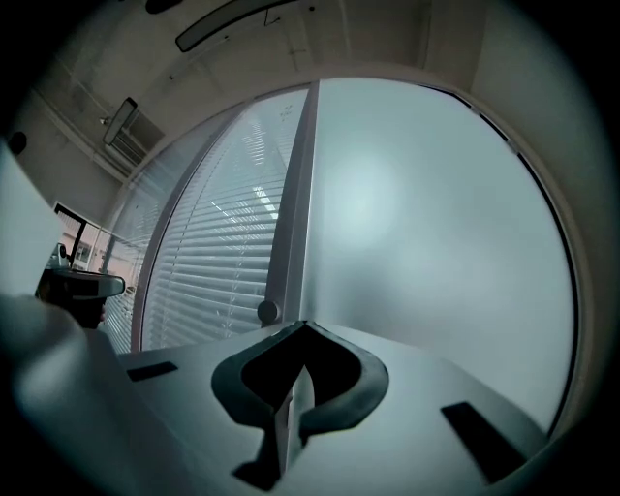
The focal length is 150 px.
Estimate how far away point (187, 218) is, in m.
0.34
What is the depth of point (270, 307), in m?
0.19
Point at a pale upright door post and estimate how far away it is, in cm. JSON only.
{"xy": [294, 195], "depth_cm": 25.3}
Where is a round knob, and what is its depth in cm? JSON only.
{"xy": [267, 312], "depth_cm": 18.4}
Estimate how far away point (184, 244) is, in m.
0.31
